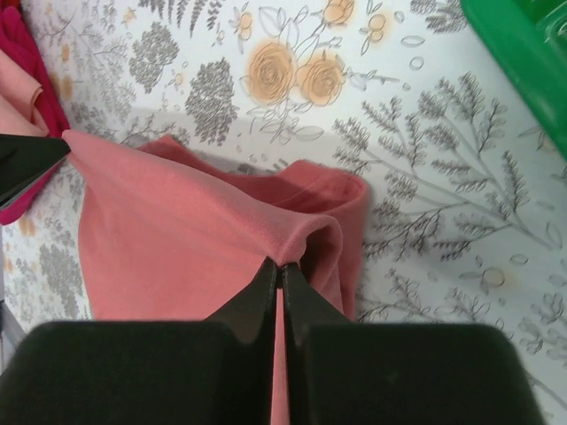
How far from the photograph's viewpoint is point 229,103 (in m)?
0.253

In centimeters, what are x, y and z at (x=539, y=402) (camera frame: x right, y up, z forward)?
(11.7, -8.5, 15.7)

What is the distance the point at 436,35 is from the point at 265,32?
0.110m

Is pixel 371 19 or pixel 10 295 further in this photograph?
pixel 10 295

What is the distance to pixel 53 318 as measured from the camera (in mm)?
538

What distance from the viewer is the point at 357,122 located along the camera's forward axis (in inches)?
7.67

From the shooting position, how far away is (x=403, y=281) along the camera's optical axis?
18.9 centimetres

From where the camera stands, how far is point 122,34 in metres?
0.327

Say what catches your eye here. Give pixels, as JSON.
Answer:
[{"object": "shirt", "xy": [178, 230]}]

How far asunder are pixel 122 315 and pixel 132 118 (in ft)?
0.615

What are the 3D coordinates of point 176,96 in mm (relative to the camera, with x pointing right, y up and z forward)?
(-89, 100, 289)

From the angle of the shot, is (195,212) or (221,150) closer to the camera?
(195,212)

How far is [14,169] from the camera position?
271mm

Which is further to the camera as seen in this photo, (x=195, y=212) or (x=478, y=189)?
(x=195, y=212)

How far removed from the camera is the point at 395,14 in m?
0.175

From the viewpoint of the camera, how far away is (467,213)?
0.545 feet

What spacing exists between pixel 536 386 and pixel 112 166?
0.262 meters

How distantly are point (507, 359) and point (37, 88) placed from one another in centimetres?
51.2
